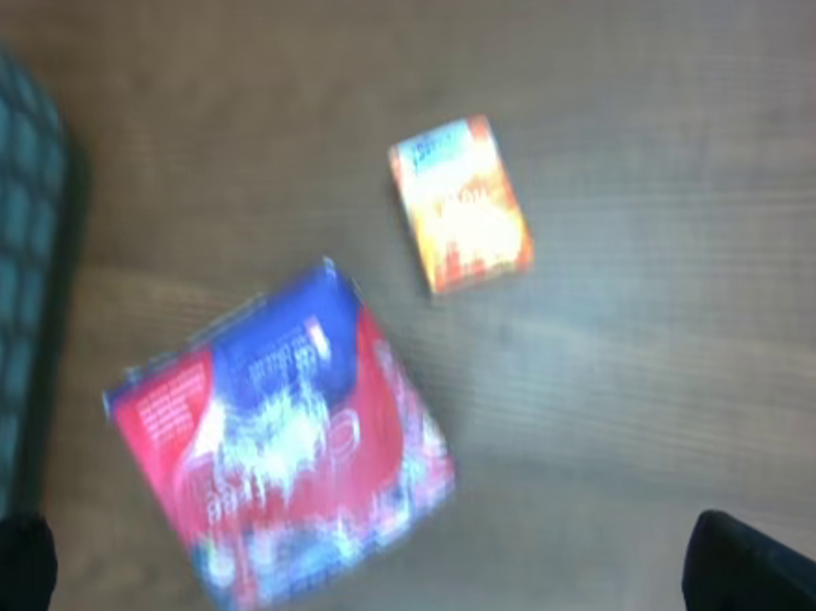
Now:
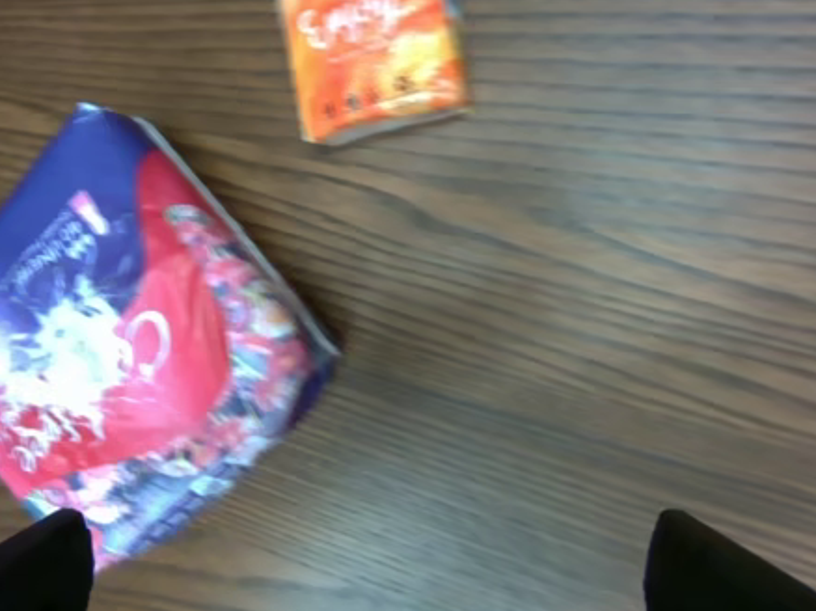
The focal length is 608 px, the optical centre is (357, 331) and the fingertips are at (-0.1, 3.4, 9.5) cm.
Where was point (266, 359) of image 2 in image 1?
[428, 459]
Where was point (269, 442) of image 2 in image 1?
[411, 519]
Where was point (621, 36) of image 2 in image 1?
[616, 217]
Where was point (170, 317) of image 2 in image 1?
[363, 419]
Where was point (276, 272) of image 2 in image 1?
[418, 393]
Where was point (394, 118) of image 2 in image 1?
[490, 273]
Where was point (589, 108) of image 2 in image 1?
[605, 261]
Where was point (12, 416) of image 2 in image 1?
[216, 475]
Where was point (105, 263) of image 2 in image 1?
[323, 371]
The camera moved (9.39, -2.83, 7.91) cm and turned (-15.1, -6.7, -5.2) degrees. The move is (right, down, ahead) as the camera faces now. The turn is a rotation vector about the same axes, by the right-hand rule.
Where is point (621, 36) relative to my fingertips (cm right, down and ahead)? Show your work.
Same point in image 1: (616, 217)
Lens distortion: small
Without the rotation = (616, 217) rotated by (15.1, 6.7, 5.2) degrees = (752, 57)
Parallax in x = 752 − 621 = 131 px
Pixels from centre = 752 − 357 = 395 px
Depth = (focal length × move right − pixels from centre × move ahead) ÷ parallax = (608 × 9.39 − 395 × 7.91) ÷ 131 = (5709.12 − 3124.45) ÷ 131 = 2584.67 ÷ 131 = 19.7 cm
Right of the camera = (x − centre x) × depth ÷ focal length = (621 − 357) × 19.7 ÷ 608 = 8.6 cm
Down from the camera = (y − centre y) × depth ÷ focal length = (36 − 331) × 19.7 ÷ 608 = -9.6 cm
Offset = (right, down, depth) − fingertips = (8.6, -9.6, 19.7) − (-0.1, 3.4, 9.5) = (8.7, -13.0, 10.2) cm
Between the fingers? no
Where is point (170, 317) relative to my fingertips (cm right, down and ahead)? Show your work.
Same point in image 1: (363, 419)
Lens distortion: small
Without the rotation = (363, 419) rotated by (15.1, 6.7, 5.2) degrees = (434, 261)
Parallax in x = 434 − 170 = 264 px
Pixels from centre = 434 − 357 = 77 px
Depth = (focal length × move right − pixels from centre × move ahead) ÷ parallax = (608 × 9.39 − 77 × 7.91) ÷ 264 = (5709.12 − 609.07) ÷ 264 = 5100.05 ÷ 264 = 19.3 cm
Right of the camera = (x − centre x) × depth ÷ focal length = (170 − 357) × 19.3 ÷ 608 = -5.9 cm
Down from the camera = (y − centre y) × depth ÷ focal length = (317 − 331) × 19.3 ÷ 608 = -0.4 cm
Offset = (right, down, depth) − fingertips = (-5.9, -0.4, 19.3) − (-0.1, 3.4, 9.5) = (-5.8, -3.8, 9.8) cm
Between the fingers? no
